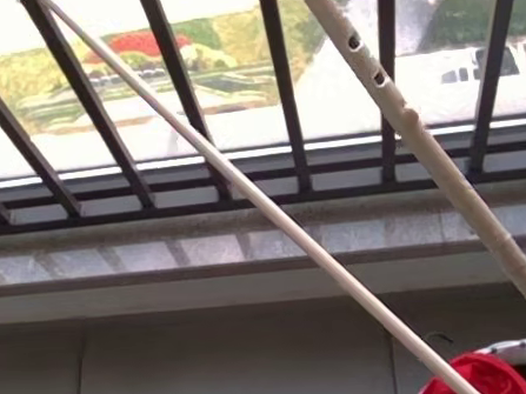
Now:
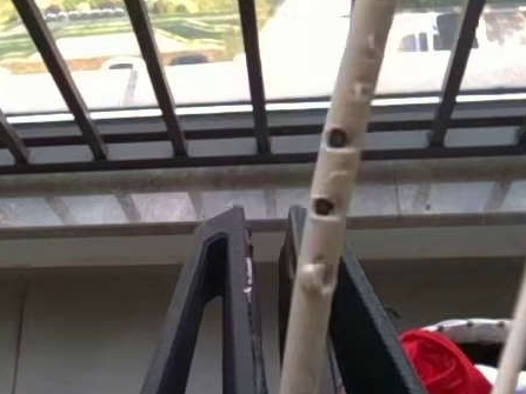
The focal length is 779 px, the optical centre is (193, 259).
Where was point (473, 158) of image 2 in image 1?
[513, 181]
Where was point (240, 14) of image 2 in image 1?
[273, 60]
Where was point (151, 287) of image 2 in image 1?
[206, 330]
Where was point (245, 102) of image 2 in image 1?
[284, 144]
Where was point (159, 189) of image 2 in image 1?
[206, 234]
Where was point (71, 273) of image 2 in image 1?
[126, 321]
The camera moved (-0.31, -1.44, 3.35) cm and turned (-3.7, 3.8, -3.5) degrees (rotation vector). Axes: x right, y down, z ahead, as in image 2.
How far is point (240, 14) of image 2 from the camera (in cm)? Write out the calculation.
In image 1: (273, 60)
Lens distortion: small
Corrected for the turn = (273, 60) rotated by (3.7, -3.8, 3.5) degrees = (236, 10)
Shift in x = 236 - 240 = -4 px, too small to triangulate
Depth: about 89.9 cm
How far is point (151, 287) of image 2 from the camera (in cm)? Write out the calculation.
In image 1: (206, 330)
Lens distortion: small
Corrected for the turn = (206, 330) rotated by (3.7, -3.8, 3.5) degrees = (152, 279)
Shift in y = 279 - 287 = -8 px, too small to triangulate
Depth: about 145.9 cm
